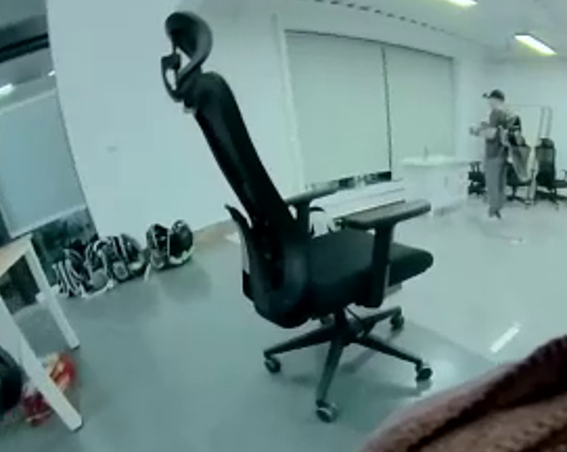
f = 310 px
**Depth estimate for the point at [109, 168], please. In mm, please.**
Maybe 3274 mm.

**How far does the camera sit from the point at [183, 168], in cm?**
Estimated at 356.5 cm.

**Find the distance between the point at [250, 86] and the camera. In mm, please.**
Roughly 3757 mm.

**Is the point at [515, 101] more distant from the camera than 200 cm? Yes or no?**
yes

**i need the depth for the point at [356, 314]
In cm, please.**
The depth is 130.5 cm.

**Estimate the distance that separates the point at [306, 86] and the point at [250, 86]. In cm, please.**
They're about 75.1 cm apart.

